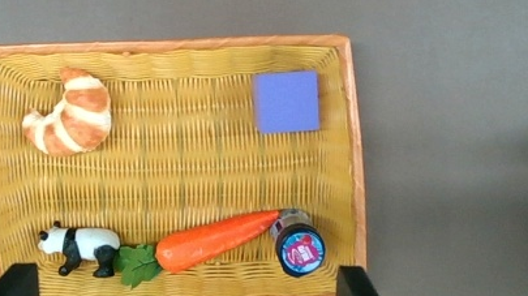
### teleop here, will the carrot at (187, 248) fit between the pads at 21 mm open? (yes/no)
No.

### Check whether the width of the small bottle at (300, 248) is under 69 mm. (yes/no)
Yes.

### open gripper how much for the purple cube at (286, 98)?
Best guess: 65 mm.

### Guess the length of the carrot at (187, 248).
Around 141 mm long.

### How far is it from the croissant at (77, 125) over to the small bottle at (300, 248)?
It comes to 259 mm.

